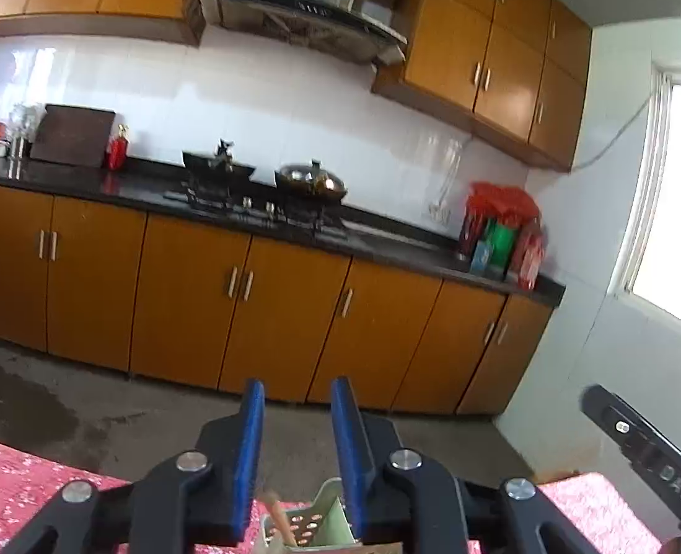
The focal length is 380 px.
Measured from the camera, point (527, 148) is 1.79 metres away.
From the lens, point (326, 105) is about 1.78 metres away.
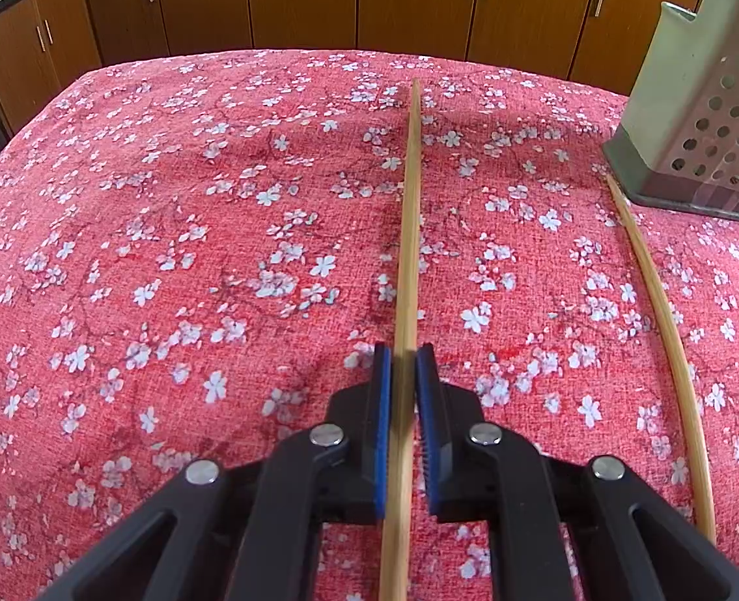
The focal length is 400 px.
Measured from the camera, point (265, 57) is 0.26 metres away.
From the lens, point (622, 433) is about 0.12 metres away.
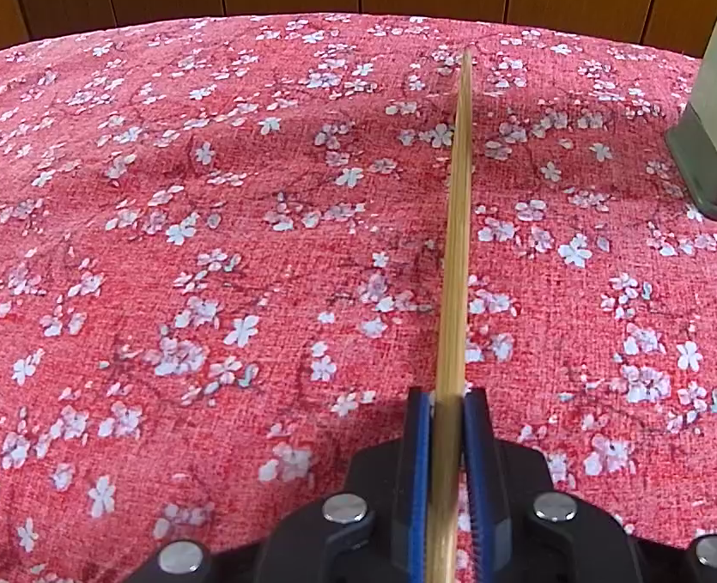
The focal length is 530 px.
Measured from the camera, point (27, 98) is 0.25 metres away.
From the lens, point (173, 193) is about 0.18 metres away.
